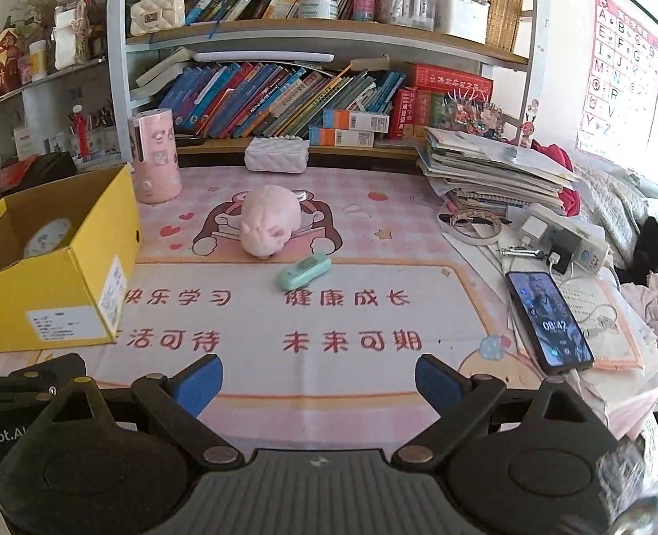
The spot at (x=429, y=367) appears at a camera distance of 0.111 m.
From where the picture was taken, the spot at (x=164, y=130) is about 0.473 m away.
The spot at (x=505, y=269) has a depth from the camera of 0.419 m.
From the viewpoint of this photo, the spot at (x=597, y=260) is 0.396 m away.
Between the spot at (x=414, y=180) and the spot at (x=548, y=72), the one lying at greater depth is the spot at (x=548, y=72).
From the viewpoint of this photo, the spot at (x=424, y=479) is 0.048 m away.
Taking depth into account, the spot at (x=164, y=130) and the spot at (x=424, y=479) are 0.581 m apart.
